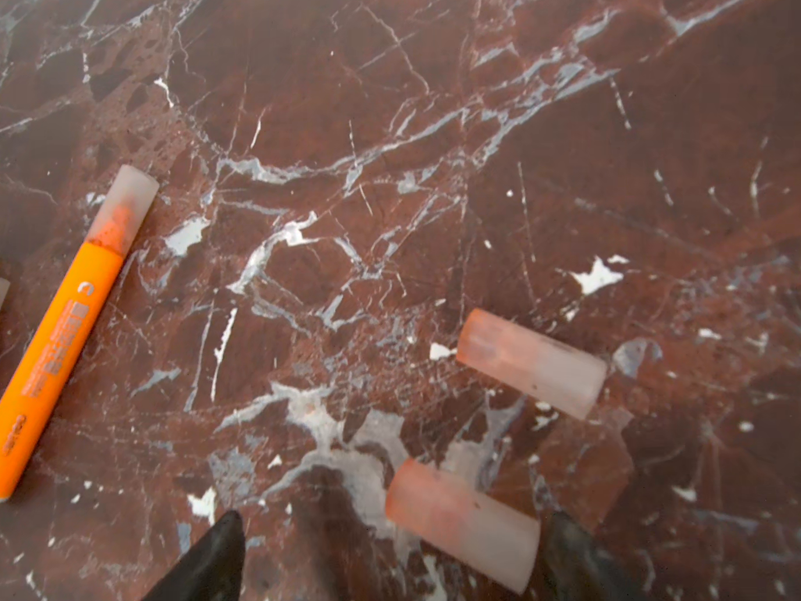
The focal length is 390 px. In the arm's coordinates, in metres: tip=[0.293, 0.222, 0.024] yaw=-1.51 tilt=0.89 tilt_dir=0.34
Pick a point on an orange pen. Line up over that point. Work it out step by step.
Orange pen: at (2, 454)
Going straight down, the gripper lands at: (392, 527)
Error right in the image ≈ -0.144 m
Error up in the image ≈ 0.019 m
Image right, in the arm's axes = (cos(yaw), sin(yaw)) = (cos(-1.51), sin(-1.51)) = (0.061, -0.998)
Image up, in the arm's axes = (-sin(yaw), cos(yaw)) = (0.998, 0.061)
Move = error right × image right + error up × image up = -0.144 × (0.061, -0.998) + 0.019 × (0.998, 0.061) = (0.010, 0.145) m
New position = tip + move = (0.293, 0.222) + (0.010, 0.145) = (0.303, 0.367) m
Length of the move = √(0.010² + 0.145²) = 0.145 m
Lined up already (within 0.02 m)? 0.145 ≥ 0.02, so no
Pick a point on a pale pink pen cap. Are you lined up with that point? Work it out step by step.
Pale pink pen cap: at (552, 372)
Going straight down, the gripper lands at: (392, 527)
Error right in the image ≈ 0.043 m
Error up in the image ≈ 0.033 m
Image right, in the arm's axes = (cos(yaw), sin(yaw)) = (cos(-1.51), sin(-1.51)) = (0.061, -0.998)
Image up, in the arm's axes = (-sin(yaw), cos(yaw)) = (0.998, 0.061)
Move = error right × image right + error up × image up = 0.043 × (0.061, -0.998) + 0.033 × (0.998, 0.061) = (0.036, -0.041) m
New position = tip + move = (0.293, 0.222) + (0.036, -0.041) = (0.329, 0.181) m
Length of the move = √(0.036² + (-0.041)²) = 0.055 m
Lined up (within 0.02 m)? 0.055 ≥ 0.02, so no
